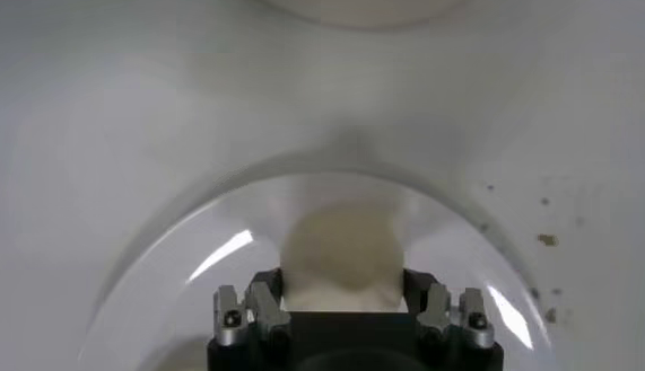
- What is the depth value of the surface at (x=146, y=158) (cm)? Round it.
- 27 centimeters
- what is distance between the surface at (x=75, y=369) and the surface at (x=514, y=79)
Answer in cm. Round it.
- 39 centimeters
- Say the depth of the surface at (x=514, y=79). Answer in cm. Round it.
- 30 centimeters
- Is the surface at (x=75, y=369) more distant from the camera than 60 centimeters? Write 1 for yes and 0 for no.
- 0
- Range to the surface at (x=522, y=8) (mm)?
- 304 millimeters
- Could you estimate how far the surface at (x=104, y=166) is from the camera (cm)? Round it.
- 27 centimeters
